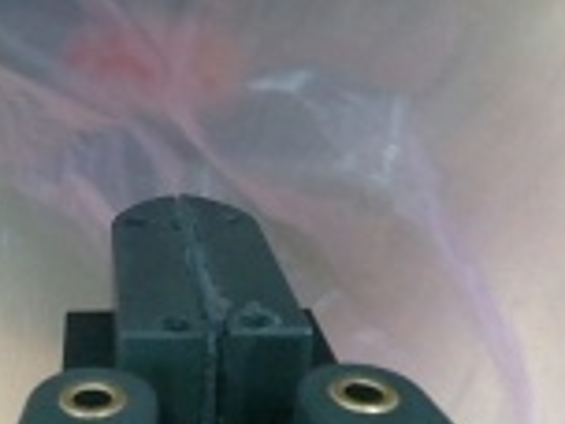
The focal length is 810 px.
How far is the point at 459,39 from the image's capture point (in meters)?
0.22

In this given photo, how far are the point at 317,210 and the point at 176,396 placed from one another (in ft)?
0.43

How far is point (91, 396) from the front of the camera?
7.4cm

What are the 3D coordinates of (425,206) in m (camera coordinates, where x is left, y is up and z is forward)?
(-0.035, 0.001, 0.222)

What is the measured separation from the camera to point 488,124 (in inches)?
8.86

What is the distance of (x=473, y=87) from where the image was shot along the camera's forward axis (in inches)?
8.74

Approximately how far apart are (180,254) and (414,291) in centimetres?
12.0

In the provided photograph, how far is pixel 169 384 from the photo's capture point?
0.08 metres

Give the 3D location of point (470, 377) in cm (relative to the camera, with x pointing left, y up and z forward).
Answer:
(-4.4, -4.0, 21.0)

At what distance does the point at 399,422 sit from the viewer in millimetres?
75

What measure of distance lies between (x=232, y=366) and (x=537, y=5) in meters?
0.17

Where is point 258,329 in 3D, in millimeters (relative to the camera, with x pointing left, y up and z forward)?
(3, -12, 85)

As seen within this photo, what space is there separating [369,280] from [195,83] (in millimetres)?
67

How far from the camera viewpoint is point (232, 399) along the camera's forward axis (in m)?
0.08

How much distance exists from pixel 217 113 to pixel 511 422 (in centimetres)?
10.1

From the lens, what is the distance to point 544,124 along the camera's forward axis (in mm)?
229

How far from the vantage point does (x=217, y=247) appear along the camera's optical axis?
4.32 inches

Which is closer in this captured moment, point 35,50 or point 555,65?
point 35,50

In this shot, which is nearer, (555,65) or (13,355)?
(13,355)

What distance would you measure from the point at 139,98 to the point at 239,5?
1.30 inches
